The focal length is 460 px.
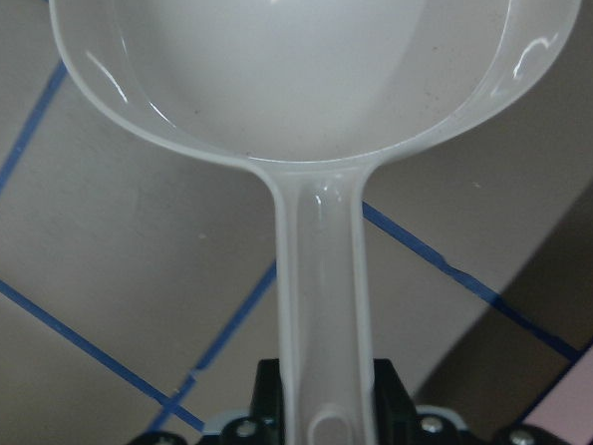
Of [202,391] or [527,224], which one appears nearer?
[527,224]

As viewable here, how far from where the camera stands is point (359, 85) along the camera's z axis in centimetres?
22.7

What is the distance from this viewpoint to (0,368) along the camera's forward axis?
0.413 m

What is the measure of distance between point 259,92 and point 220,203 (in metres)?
0.154

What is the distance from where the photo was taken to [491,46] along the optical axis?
0.696ft

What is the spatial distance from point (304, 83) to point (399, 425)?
0.542 feet

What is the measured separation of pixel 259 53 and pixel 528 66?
0.122 meters

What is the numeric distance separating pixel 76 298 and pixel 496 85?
35.9cm

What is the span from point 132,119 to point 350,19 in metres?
0.118

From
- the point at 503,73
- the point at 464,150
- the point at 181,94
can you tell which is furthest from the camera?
the point at 464,150

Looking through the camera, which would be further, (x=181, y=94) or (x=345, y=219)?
(x=181, y=94)

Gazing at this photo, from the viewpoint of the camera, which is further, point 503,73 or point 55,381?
point 55,381

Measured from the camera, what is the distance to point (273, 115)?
8.99 inches

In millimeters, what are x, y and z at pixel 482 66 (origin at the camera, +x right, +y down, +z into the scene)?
(85, -71, 212)

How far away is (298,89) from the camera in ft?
0.752

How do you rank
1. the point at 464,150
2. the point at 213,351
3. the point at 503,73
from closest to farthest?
1. the point at 503,73
2. the point at 464,150
3. the point at 213,351

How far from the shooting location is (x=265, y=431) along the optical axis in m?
0.112

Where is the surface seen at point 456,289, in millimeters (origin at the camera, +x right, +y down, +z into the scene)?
(124, 52, 360)

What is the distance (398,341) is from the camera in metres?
0.371

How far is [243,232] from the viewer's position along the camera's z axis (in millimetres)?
371

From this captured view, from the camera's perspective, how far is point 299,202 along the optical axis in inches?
6.29

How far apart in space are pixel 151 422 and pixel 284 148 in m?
0.302

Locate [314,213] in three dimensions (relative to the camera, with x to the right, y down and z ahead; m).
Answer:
(0.006, -0.003, 0.159)
